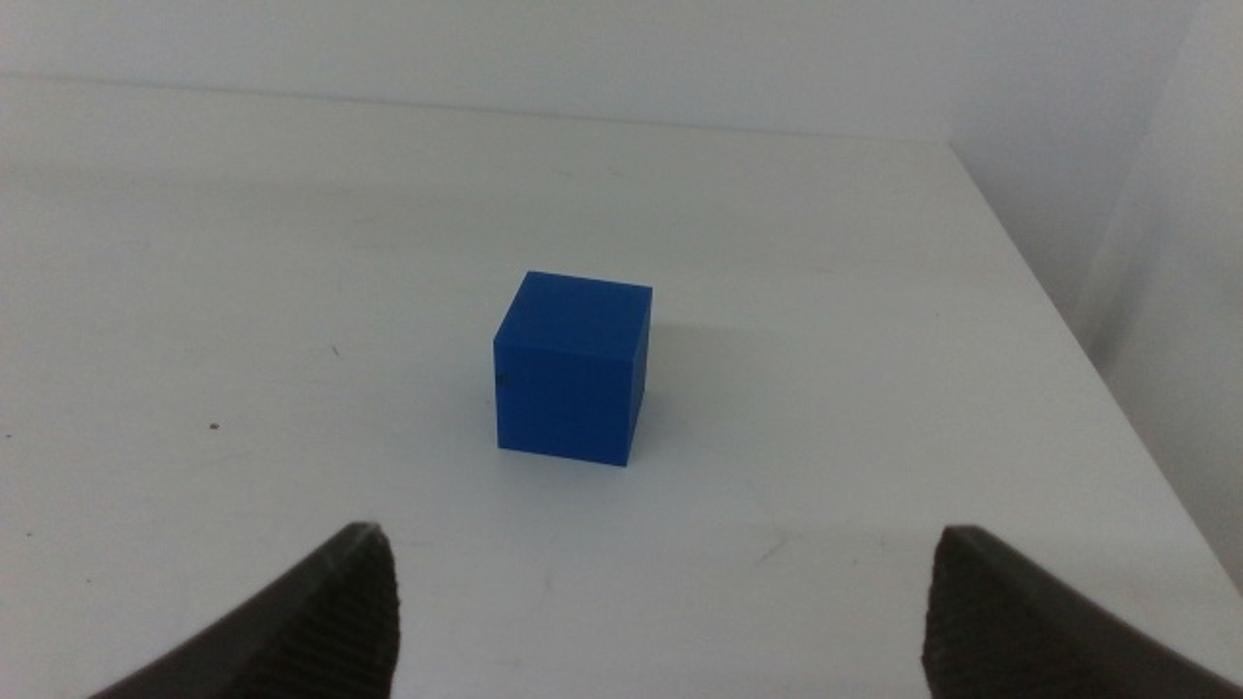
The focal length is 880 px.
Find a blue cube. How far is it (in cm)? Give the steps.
Position in the image: (571, 336)
Edge pixels: (556, 455), (581, 278)
Span in pixels = √((581 − 556)² + (455 − 278)²) = 179 px
Actual span ≈ 6.8 cm
Depth = focal length × actual span / span in pixels = 880 × 6.8 / 179 = 33.4 cm
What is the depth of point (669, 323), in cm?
40.8
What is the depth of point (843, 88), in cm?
59.6
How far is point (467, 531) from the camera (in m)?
0.296
